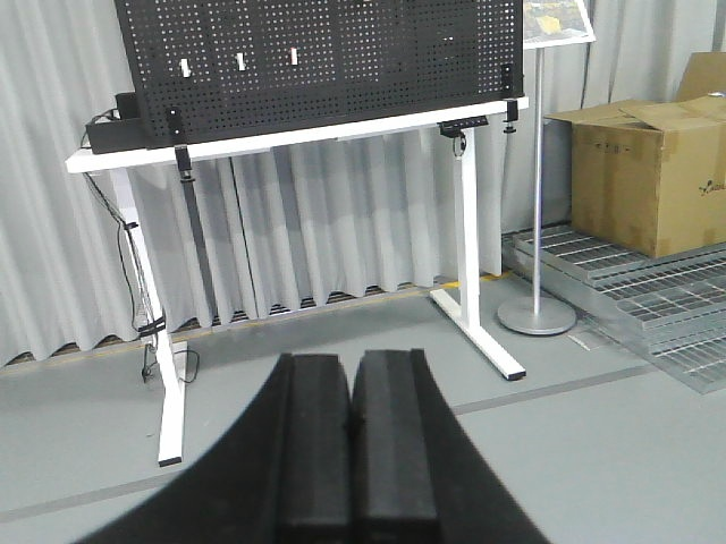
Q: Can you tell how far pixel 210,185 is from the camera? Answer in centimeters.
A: About 207.1 centimeters.
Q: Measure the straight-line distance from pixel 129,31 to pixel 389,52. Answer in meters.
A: About 0.608 meters.
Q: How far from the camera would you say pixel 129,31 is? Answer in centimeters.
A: About 125.2 centimeters.
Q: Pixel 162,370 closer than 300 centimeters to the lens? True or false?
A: True.
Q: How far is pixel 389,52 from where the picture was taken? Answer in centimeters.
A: About 140.8 centimeters.
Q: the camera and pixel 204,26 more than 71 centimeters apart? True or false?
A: True.
